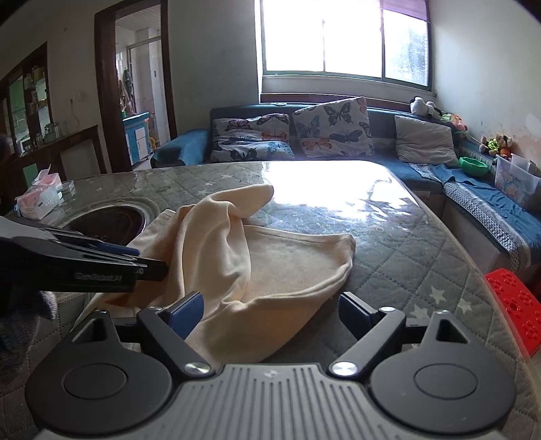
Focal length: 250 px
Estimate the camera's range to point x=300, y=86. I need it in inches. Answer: About 92.0 in.
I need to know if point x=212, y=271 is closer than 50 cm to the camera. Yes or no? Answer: Yes
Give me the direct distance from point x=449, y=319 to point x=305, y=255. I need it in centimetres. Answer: ~22.2 cm
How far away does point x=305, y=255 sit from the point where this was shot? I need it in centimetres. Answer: It's 29.0 cm away.
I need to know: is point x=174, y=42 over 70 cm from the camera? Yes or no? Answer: Yes
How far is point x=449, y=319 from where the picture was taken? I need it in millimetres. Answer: Its depth is about 69 mm.
